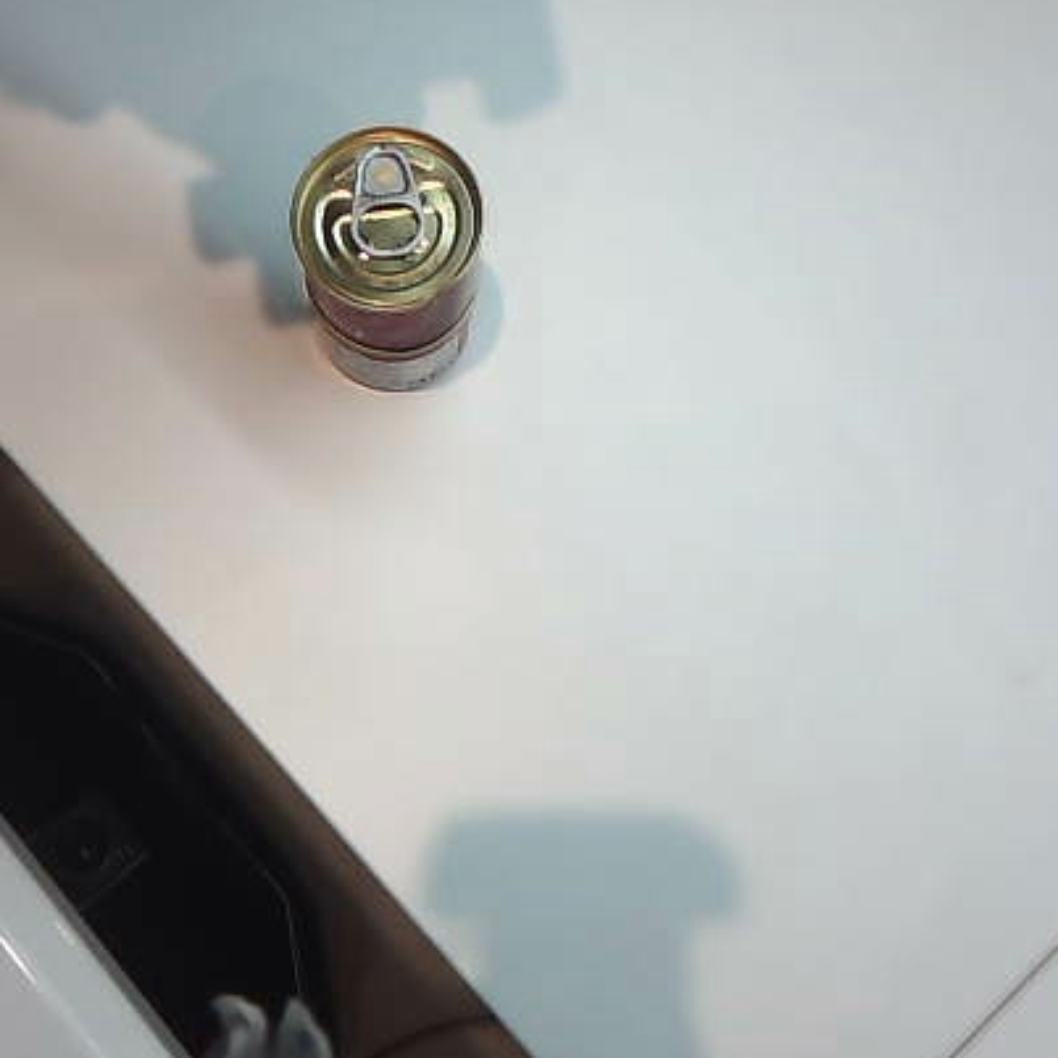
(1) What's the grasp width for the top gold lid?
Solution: 2.1 inches.
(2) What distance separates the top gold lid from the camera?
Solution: 13.3 inches.
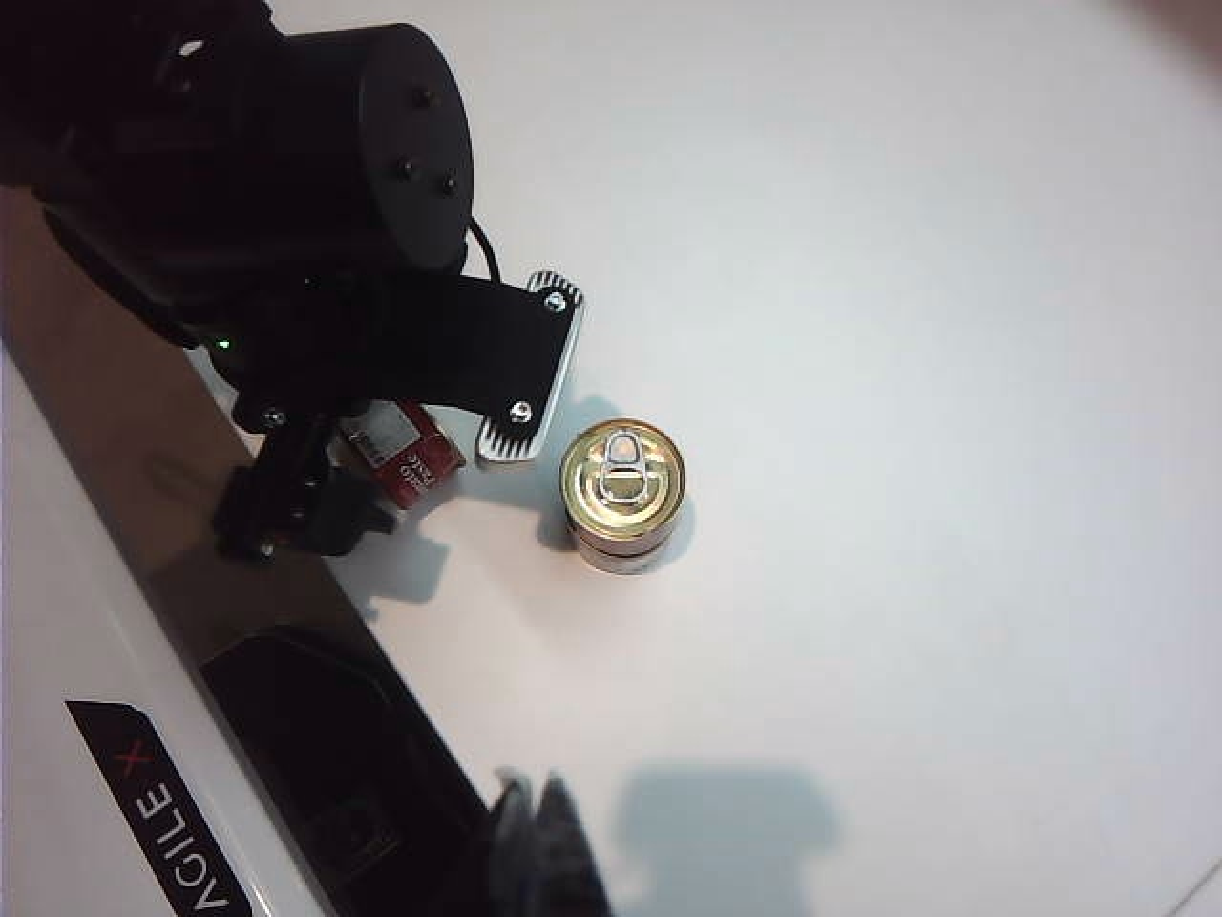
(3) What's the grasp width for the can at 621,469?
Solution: 2.0 inches.
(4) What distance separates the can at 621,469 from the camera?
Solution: 14.5 inches.
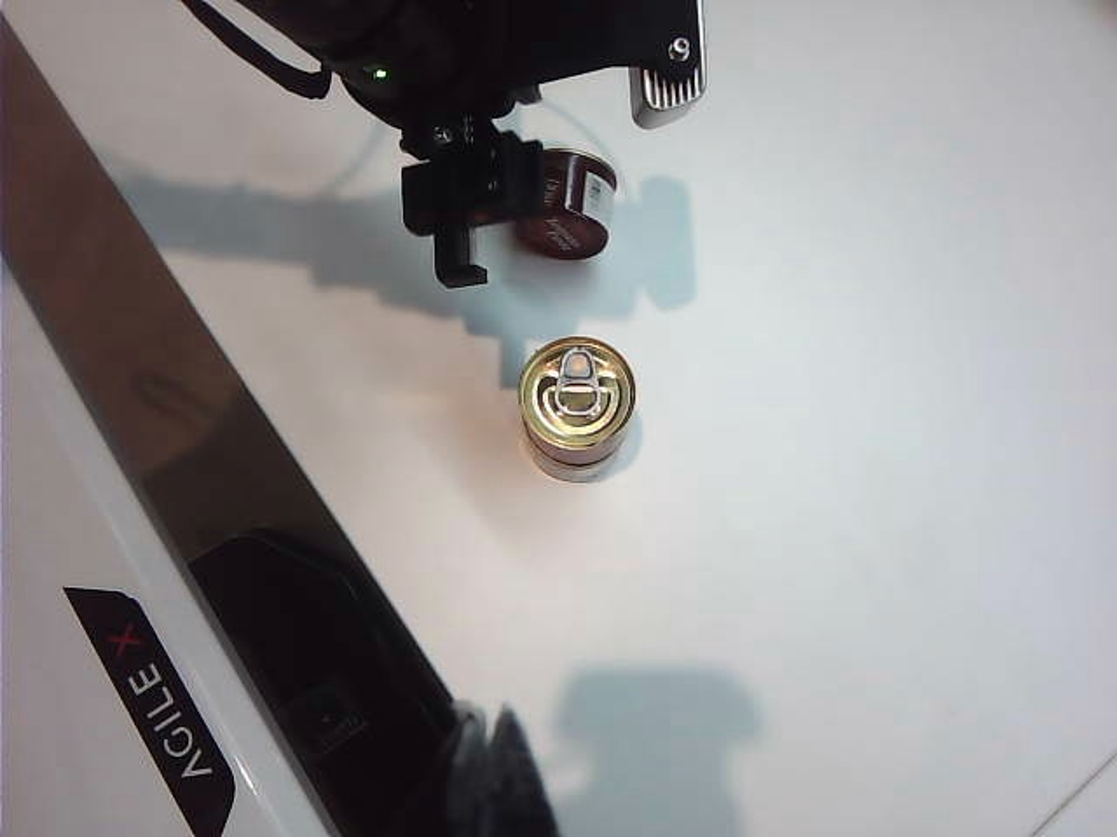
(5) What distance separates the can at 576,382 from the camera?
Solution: 14.3 inches.
